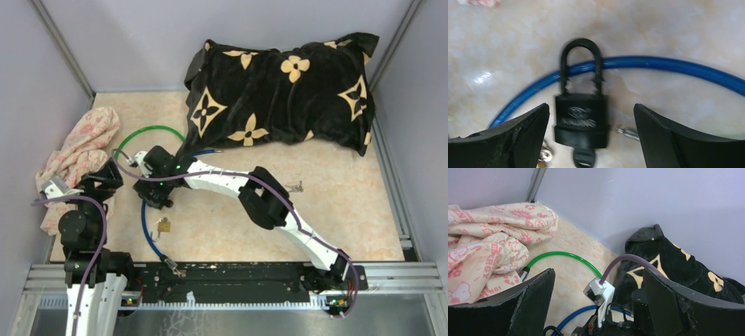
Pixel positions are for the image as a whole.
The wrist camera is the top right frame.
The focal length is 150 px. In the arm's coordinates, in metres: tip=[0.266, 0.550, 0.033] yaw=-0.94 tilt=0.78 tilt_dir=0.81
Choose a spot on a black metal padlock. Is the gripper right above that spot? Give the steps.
Black metal padlock: pixel (581, 119)
Going straight down, the gripper lands at: (592, 105)
Offset right in the image ≈ -0.007 m
Offset up in the image ≈ -0.008 m
Image right, in the arm's axes = (cos(yaw), sin(yaw)) = (cos(-0.94), sin(-0.94)) = (0.590, -0.808)
Image up, in the arm's axes = (-sin(yaw), cos(yaw)) = (0.808, 0.590)
Move = offset right · image right + offset up · image up = -0.007 · (0.590, -0.808) + (-0.008) · (0.808, 0.590) = (-0.011, 0.001) m
Target = tip + move = (0.266, 0.550) + (-0.011, 0.001) = (0.255, 0.551) m
Length of the move = √((-0.011)² + 0.001²) = 0.011 m
Lined up (within 0.02 m)? 0.011 < 0.02, so yes
